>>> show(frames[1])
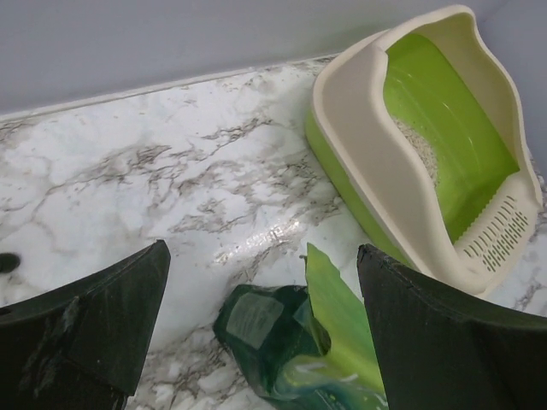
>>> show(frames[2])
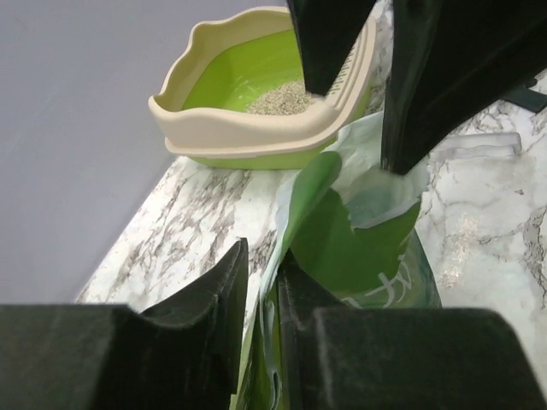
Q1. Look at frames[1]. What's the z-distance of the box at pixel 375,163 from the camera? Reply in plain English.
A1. Measured from the camera, the box at pixel 375,163 is 37.2 centimeters away.

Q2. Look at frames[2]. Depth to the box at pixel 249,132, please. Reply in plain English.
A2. The box at pixel 249,132 has a depth from the camera of 46.8 centimeters.

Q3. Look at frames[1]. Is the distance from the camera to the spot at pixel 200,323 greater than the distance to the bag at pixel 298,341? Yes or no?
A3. Yes.

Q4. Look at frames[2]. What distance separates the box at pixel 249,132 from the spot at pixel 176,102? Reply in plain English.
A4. distance from the box at pixel 249,132 to the spot at pixel 176,102 is roughly 21.9 centimeters

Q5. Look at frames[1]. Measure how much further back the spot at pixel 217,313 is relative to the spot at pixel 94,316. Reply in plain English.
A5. Depth-wise, the spot at pixel 217,313 exceeds the spot at pixel 94,316 by 28.9 centimeters.

